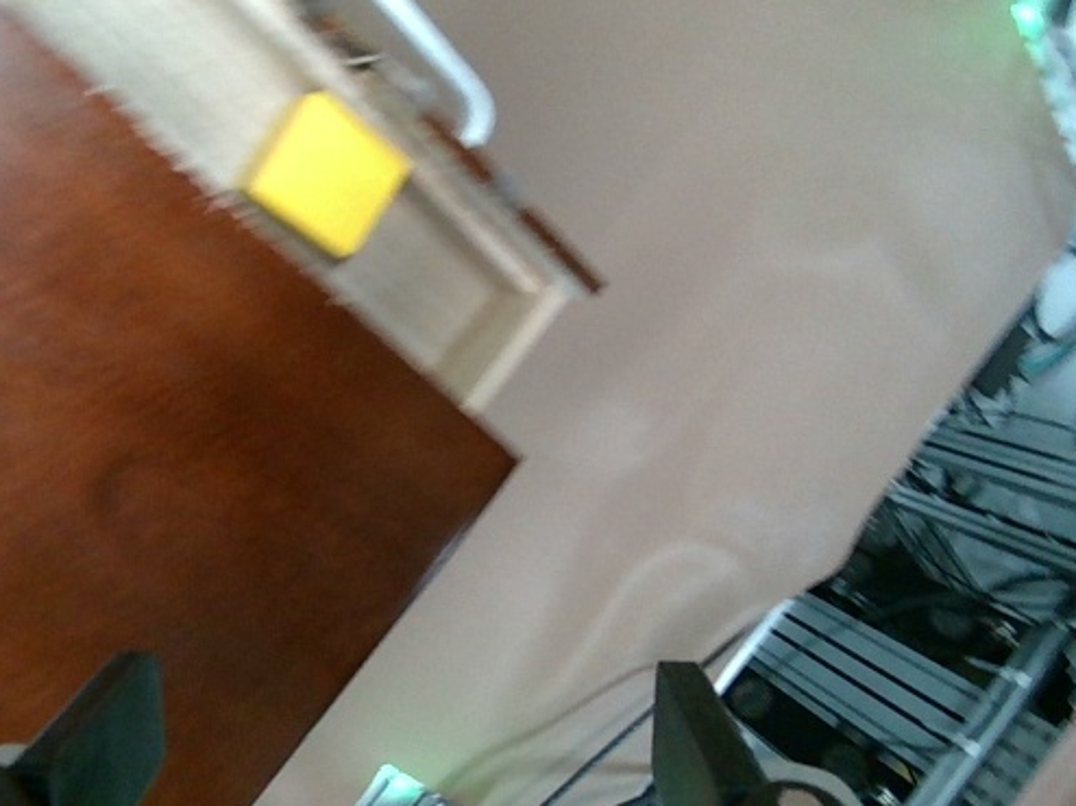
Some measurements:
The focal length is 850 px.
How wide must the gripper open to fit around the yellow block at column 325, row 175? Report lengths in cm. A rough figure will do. Looks like 6 cm.
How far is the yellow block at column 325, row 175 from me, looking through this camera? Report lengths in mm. That's 364 mm.
